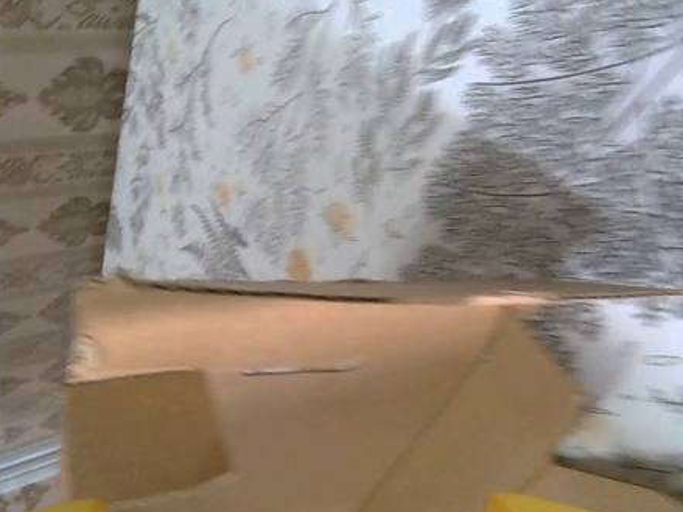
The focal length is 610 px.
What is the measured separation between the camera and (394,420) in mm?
223

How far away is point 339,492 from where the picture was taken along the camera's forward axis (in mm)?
257

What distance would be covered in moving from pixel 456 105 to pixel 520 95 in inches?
0.97

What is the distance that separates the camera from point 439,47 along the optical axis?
0.208 metres

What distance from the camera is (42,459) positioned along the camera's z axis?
85.3 cm

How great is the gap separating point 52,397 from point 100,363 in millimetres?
728

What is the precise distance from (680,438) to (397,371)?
0.079 metres

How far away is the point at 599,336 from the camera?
18.1 cm

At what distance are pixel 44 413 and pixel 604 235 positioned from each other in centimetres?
81.9

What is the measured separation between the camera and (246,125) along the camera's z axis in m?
0.316

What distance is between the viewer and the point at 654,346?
0.169 metres

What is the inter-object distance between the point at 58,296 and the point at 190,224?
0.987 feet

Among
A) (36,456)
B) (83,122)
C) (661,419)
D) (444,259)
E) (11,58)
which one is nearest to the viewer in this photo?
(661,419)

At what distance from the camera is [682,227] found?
15.9 centimetres

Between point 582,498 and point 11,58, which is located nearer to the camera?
point 582,498

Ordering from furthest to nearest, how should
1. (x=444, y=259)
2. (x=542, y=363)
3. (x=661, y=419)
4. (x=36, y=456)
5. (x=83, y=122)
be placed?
(x=36, y=456)
(x=83, y=122)
(x=444, y=259)
(x=542, y=363)
(x=661, y=419)

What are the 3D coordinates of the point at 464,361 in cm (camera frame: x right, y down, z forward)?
(4.1, 3.6, 20.9)

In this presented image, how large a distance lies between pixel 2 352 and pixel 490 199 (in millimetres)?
623

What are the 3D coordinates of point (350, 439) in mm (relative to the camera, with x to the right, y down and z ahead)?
(3, 68, 221)

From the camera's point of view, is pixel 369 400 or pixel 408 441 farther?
pixel 408 441

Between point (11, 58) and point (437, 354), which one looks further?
point (11, 58)

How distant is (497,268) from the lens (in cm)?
20.6

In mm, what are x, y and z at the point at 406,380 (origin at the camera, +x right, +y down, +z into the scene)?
(21, 41, 202)
